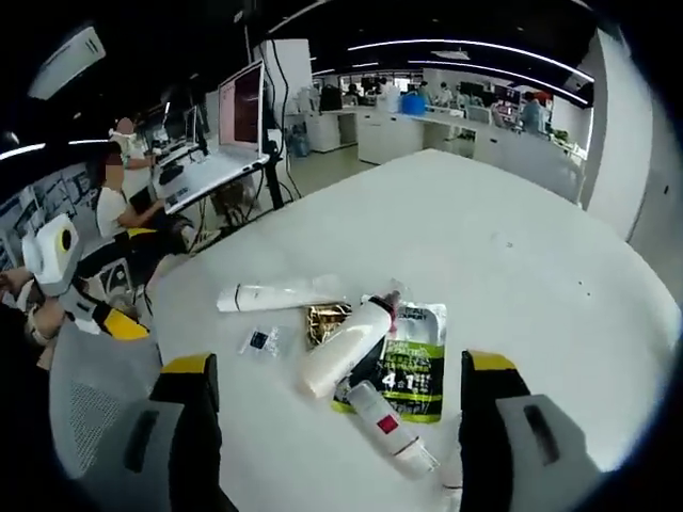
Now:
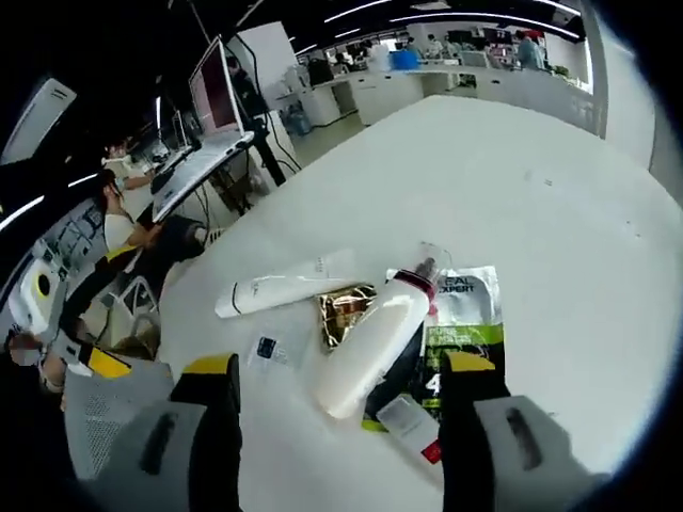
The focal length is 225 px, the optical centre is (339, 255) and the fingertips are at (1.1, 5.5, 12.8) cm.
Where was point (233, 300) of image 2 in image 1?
[235, 298]
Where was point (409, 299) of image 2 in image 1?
[376, 318]
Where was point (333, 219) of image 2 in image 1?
[325, 248]
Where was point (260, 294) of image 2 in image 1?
[260, 298]
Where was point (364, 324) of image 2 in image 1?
[340, 332]
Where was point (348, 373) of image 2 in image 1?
[328, 361]
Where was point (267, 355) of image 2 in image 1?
[259, 346]
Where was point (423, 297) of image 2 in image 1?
[387, 318]
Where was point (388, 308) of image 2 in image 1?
[360, 323]
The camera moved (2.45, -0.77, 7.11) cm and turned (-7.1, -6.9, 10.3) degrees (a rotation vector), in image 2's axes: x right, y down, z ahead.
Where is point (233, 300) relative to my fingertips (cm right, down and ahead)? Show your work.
Match in image 1: (235, 298)
Lens distortion: small
Without the rotation = (235, 298) rotated by (7.1, 6.9, -10.3) degrees = (274, 283)
Shift in x = 274 - 233 = 41 px
Pixels from centre = 274 - 339 = -65 px
Depth = (focal length * move right - pixels from centre * move ahead) / shift = (225 * 2.45 - (-65) * 7.11) / 41 = (551.25 - (-462.15)) / 41 = 1013.4 / 41 = 24.7 cm
Right of the camera: about -12.9 cm
Down from the camera: about 5.5 cm
Offset = (right, down, depth) - fingertips = (-12.9, 5.5, 24.7) - (1.1, 5.5, 12.8) = (-14.0, 0.0, 11.9) cm
Between the fingers? no
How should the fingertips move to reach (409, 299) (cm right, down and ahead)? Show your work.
Match in image 1: (376, 318)
Lens distortion: too large to triangulate
Depth: about 16.5 cm
Right of the camera: about 5.4 cm
Down from the camera: about 3.4 cm
Offset = (right, down, depth) - fingertips = (5.4, 3.4, 16.5) - (1.1, 5.5, 12.8) = (4.3, -2.1, 3.7) cm
Between the fingers? no
